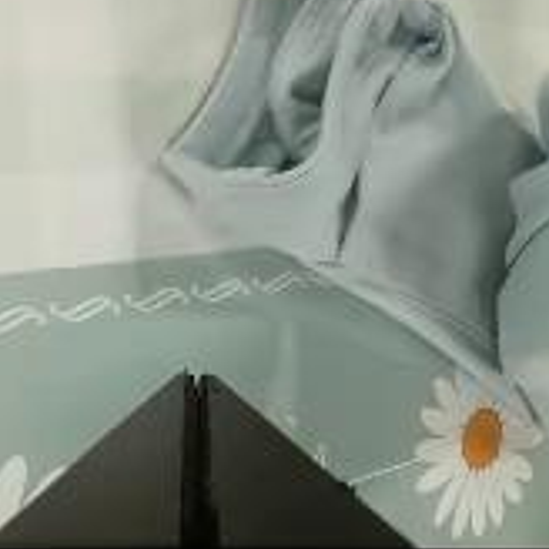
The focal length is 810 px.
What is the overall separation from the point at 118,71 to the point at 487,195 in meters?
0.242

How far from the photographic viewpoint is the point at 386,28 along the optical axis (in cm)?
42.4

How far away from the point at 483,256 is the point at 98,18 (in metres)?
0.267

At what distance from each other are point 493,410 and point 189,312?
0.235 meters

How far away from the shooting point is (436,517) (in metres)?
0.483

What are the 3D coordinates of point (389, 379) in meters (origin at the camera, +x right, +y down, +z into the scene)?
(0.064, 0.059, 0.452)

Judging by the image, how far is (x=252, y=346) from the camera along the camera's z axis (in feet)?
1.286

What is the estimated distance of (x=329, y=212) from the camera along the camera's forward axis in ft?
1.363

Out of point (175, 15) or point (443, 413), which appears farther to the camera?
point (443, 413)

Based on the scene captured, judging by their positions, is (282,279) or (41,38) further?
(282,279)

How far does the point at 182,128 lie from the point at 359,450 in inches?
7.89

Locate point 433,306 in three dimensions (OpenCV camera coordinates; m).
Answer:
(0.091, 0.018, 0.468)

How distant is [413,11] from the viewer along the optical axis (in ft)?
1.407

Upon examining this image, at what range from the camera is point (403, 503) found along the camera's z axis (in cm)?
46.5

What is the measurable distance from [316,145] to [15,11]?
15.9 centimetres

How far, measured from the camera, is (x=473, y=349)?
493 mm

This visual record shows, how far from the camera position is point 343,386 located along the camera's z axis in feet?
1.412

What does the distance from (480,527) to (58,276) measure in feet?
1.059

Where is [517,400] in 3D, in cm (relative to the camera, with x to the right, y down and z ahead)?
(15.4, 8.0, 52.3)

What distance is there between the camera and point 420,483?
1.549 feet

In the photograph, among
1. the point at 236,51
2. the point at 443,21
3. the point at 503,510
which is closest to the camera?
the point at 236,51

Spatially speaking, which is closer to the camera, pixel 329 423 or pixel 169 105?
pixel 169 105

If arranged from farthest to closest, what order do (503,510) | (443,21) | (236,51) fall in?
(503,510), (443,21), (236,51)
